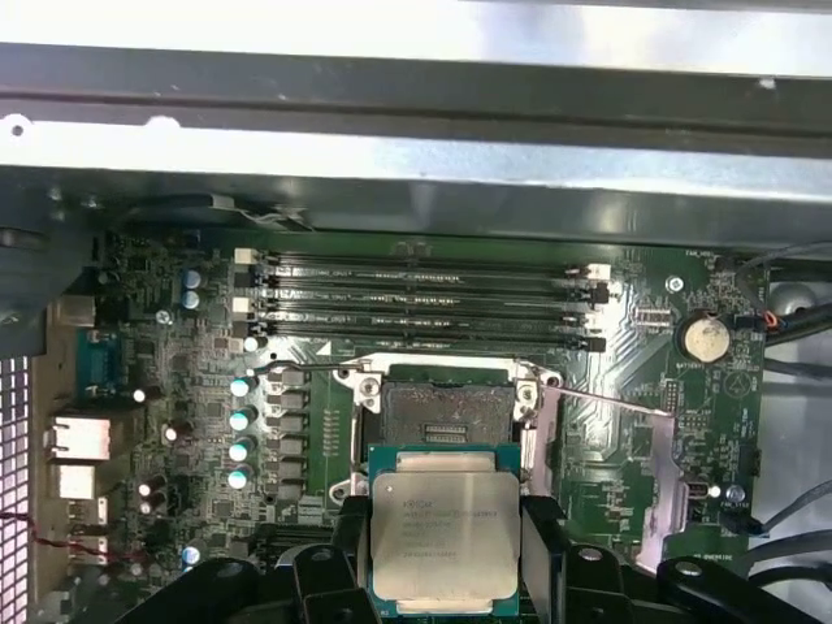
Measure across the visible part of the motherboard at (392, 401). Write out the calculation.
Physical size ~ 28.4 cm
Edges: (143, 416), (761, 381)
Size in pixels = sqrt((761 - 143)**2 + (416 - 381)**2) = 619 px
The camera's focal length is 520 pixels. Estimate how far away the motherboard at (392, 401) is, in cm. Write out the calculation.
Depth = focal length * physical size / size in pixels = 520 * 28.4 / 619 = 23.9 cm
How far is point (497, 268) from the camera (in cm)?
22.9
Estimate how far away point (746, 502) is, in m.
0.236
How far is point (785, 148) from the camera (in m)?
0.080
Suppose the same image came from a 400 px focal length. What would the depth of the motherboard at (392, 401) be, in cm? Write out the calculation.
Depth = focal length * physical size / size in pixels = 400 * 28.4 / 619 = 18.4 cm
